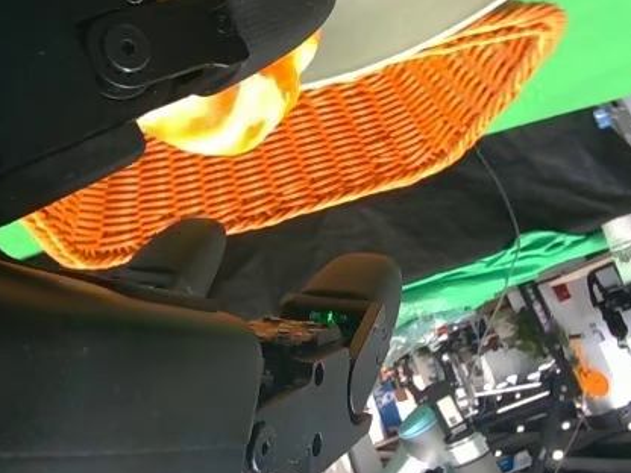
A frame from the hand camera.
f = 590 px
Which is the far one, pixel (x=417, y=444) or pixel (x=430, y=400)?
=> It would be pixel (x=417, y=444).
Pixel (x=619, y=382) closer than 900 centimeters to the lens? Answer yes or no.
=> yes
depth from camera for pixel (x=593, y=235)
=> 105.3 centimeters from the camera.
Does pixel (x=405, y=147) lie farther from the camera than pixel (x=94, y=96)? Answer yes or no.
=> yes
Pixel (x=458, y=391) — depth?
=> I'd estimate 112.1 centimeters.
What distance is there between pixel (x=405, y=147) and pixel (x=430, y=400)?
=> Roughly 80.8 centimeters in a straight line.
